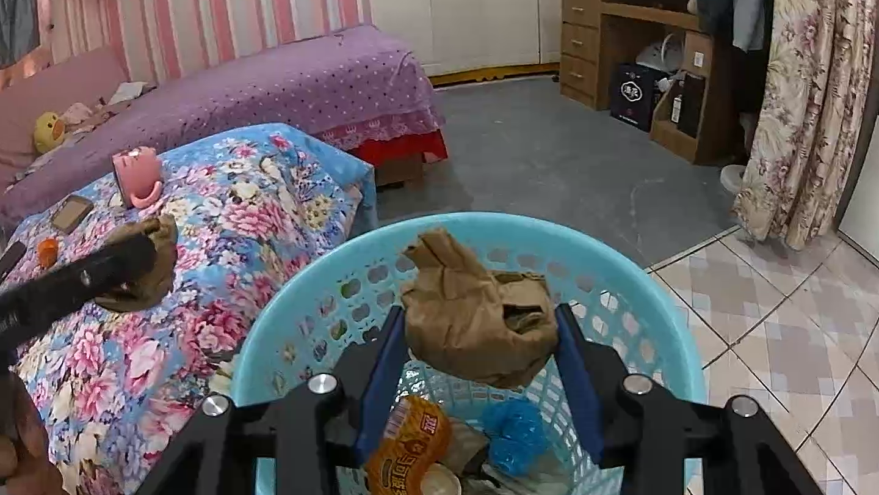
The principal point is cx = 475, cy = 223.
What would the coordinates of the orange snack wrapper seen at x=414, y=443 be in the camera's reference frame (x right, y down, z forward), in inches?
(-2.3, 8.1, 11.5)
